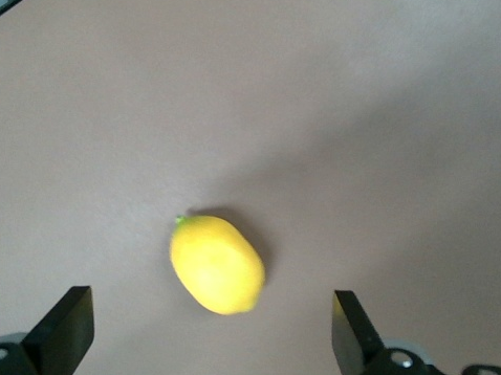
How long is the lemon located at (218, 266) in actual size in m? 0.093 meters
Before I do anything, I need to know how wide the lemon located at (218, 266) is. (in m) 0.059 meters
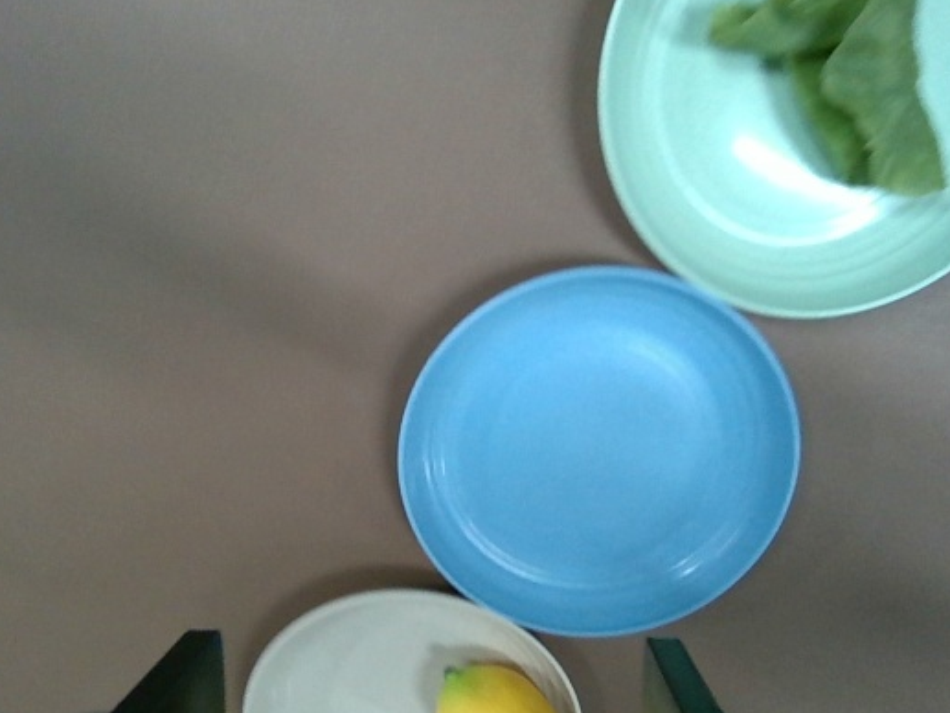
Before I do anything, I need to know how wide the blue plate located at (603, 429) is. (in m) 0.195 meters
